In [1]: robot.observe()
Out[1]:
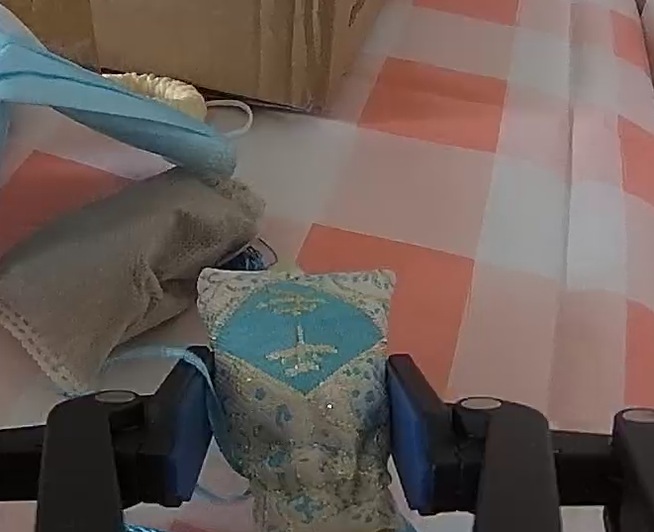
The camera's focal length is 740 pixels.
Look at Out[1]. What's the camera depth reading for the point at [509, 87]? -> Depth: 31.4 cm.
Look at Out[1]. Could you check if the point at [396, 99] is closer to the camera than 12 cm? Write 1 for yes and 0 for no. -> 0
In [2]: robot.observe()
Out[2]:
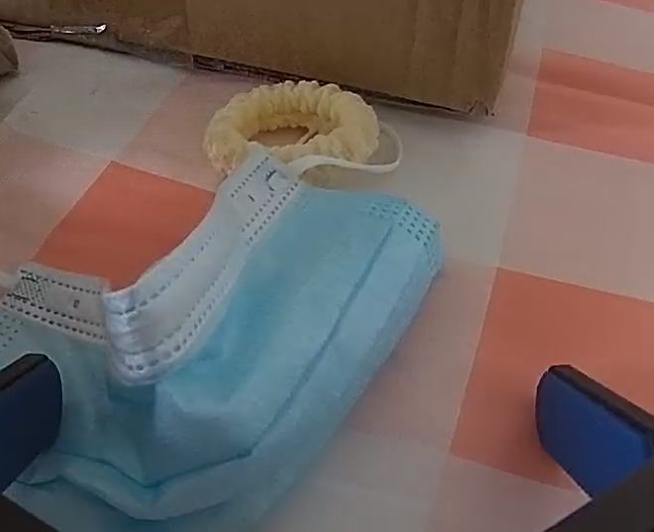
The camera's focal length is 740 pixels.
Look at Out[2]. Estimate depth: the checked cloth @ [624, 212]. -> It's 20.2 cm away.
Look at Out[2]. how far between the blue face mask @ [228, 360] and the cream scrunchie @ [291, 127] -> approx 9.0 cm
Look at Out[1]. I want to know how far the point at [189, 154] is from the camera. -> It's 21.4 cm away.
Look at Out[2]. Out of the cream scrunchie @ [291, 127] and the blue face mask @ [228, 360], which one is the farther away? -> The cream scrunchie is further away.
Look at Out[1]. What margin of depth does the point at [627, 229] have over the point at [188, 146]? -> The gap is 5.2 cm.
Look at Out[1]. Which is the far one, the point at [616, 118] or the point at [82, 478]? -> the point at [616, 118]
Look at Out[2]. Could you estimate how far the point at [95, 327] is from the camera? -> About 15.5 cm.
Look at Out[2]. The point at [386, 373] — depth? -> Depth: 16.3 cm.
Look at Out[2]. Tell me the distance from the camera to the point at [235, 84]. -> That's 22.8 cm.
